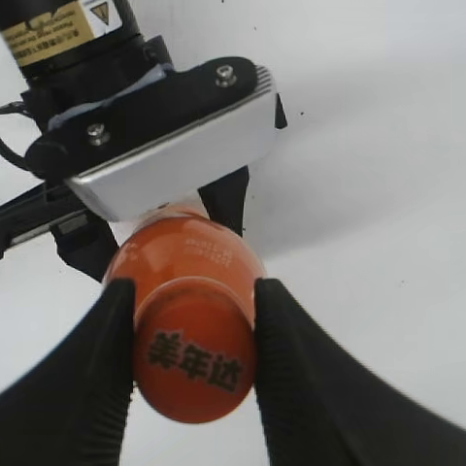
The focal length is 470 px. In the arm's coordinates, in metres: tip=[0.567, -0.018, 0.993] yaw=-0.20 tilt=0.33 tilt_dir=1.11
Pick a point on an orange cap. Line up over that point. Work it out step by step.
Orange cap: at (196, 362)
Going straight down, the gripper lands at: (197, 315)
Error right in the image ≈ -0.001 m
Error up in the image ≈ -0.011 m
Image right, in the arm's axes = (cos(yaw), sin(yaw)) = (cos(-0.20), sin(-0.20)) = (0.980, -0.199)
Image up, in the arm's axes = (-sin(yaw), cos(yaw)) = (0.199, 0.980)
Move = error right × image right + error up × image up = -0.001 × (0.980, -0.199) + (-0.011) × (0.199, 0.980) = (-0.003, -0.011) m
Target = tip + move = (0.567, -0.018) + (-0.003, -0.011) = (0.564, -0.029) m
Length of the move = √((-0.003)² + (-0.011)²) = 0.011 m
Lined up before the move (within 0.02 m)? 0.011 < 0.02, so yes
